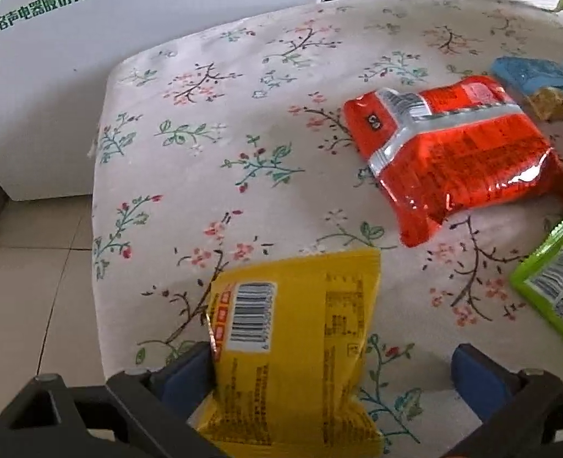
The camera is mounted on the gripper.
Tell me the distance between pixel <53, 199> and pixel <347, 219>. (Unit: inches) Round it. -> 23 inches
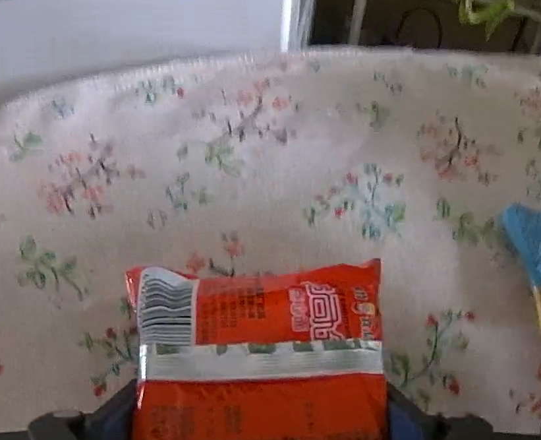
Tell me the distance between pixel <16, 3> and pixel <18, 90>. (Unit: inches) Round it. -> 3 inches
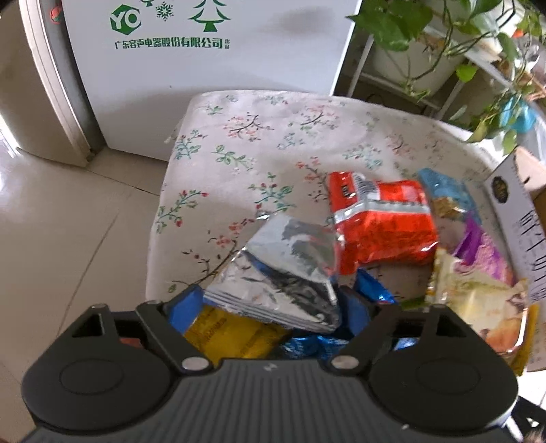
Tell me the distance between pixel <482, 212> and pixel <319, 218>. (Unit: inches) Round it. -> 9 inches
